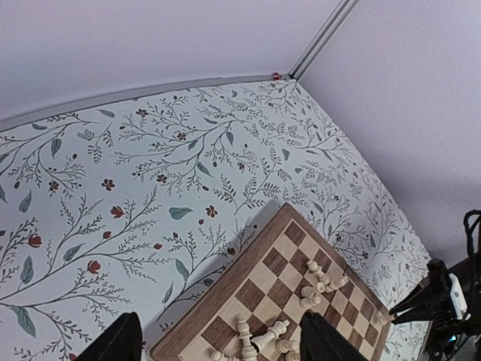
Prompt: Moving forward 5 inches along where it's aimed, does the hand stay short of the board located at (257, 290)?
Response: Yes.

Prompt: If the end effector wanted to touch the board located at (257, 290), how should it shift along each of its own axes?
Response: Right by 0.043 meters / down by 0.157 meters / forward by 0.166 meters.

